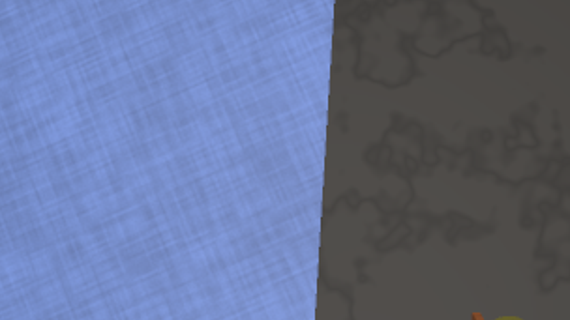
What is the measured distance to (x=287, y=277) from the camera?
0.246 meters

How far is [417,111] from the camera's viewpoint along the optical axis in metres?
0.246

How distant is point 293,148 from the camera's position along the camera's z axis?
0.809 feet

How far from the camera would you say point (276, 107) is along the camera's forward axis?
0.247m

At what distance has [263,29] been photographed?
247 mm
